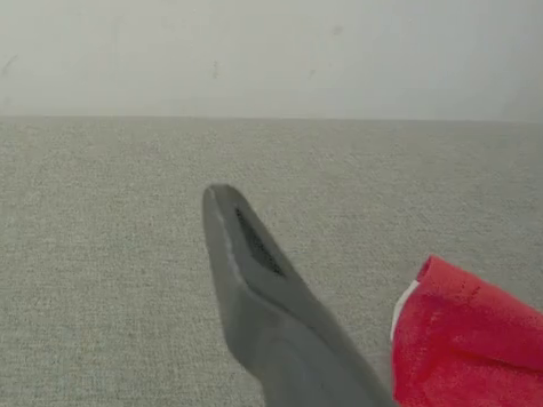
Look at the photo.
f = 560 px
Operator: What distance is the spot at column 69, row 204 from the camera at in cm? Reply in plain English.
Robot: 32.3 centimeters, roughly.
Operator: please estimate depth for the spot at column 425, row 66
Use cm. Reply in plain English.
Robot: Depth: 67.0 centimeters.
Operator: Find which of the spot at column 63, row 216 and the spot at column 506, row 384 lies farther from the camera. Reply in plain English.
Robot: It's the spot at column 63, row 216.
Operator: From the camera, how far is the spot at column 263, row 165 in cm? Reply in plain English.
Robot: Its depth is about 40.2 centimeters.
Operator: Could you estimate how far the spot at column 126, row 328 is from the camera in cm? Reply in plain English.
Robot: 25.5 centimeters, roughly.
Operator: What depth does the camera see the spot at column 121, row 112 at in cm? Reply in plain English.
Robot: Somewhere near 61.4 centimeters.
